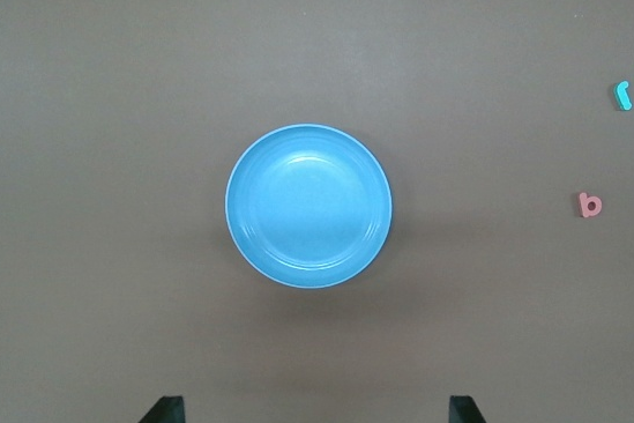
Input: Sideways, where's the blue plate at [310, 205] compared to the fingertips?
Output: left: 3.5 cm
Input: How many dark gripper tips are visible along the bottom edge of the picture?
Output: Two
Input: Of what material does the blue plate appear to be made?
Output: Plastic
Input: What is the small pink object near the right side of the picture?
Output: A letter "b"
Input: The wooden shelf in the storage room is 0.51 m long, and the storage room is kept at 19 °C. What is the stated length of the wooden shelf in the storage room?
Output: The wooden shelf is stated to be 0.51 m long.
